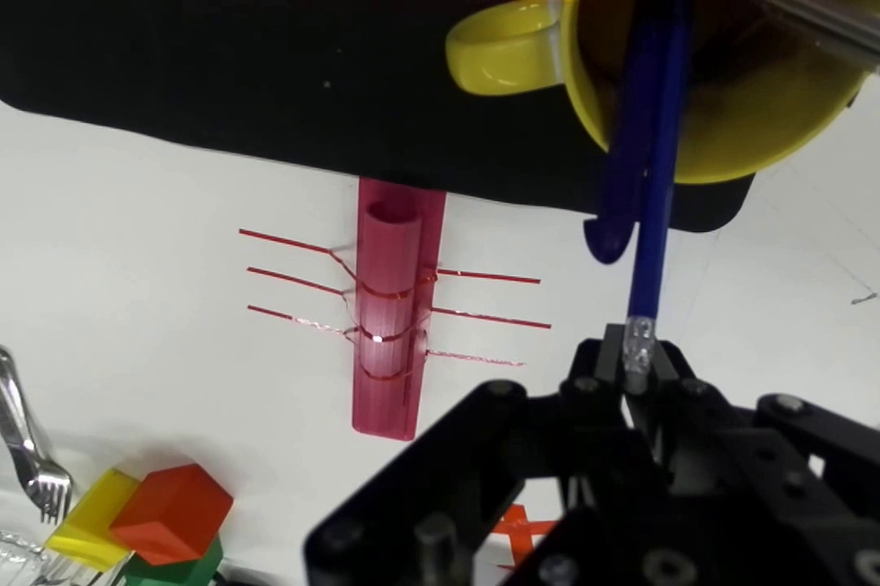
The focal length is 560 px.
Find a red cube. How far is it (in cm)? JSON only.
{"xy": [174, 508], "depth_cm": 40.2}
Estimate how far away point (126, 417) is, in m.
0.403
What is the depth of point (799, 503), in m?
0.082
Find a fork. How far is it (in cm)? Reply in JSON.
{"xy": [46, 480], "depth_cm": 44.8}
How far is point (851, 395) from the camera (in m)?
0.334
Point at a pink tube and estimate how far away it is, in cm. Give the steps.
Pixel: (389, 317)
Endpoints: (354, 306), (430, 314)
Size in the image = √((430 - 354)² + (314 - 306)²) = 76 px
Real size ≈ 4.3 cm
Distance from the camera = focal length × real size / size in the image = 560 × 4.3 / 76 = 31.7 cm
